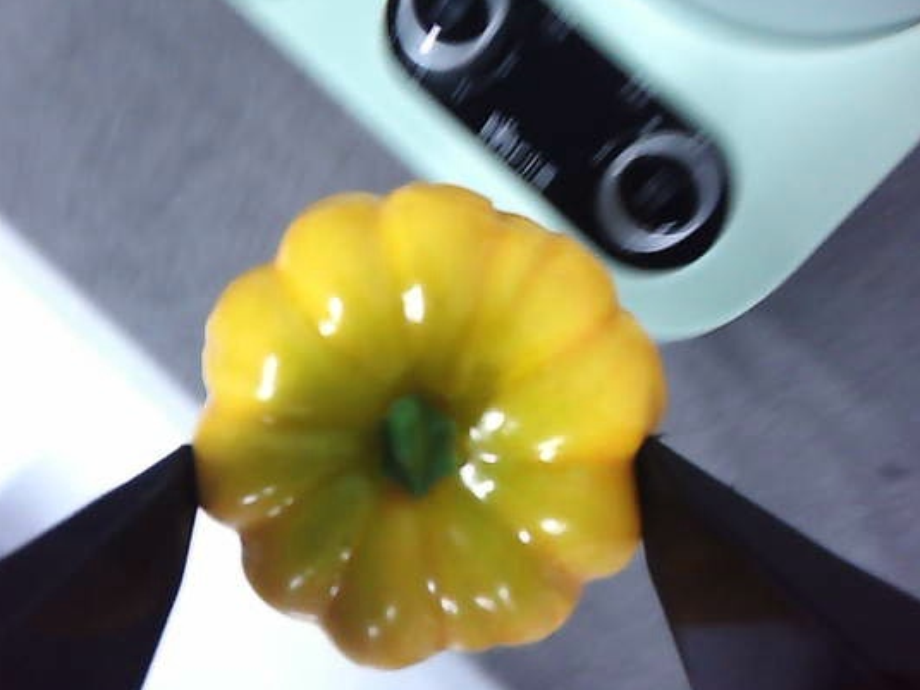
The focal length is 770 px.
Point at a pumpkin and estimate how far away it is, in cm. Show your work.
Location: (429, 417)
Edges: (404, 665), (452, 186)
Span in the image = sqrt((452 - 404)**2 + (665 - 186)**2) = 481 px
Physical span ~ 6.9 cm
Distance = focal length * physical span / span in the image = 770 * 6.9 / 481 = 11.0 cm
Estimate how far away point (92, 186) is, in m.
0.347
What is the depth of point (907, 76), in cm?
24.0
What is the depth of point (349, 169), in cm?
32.8
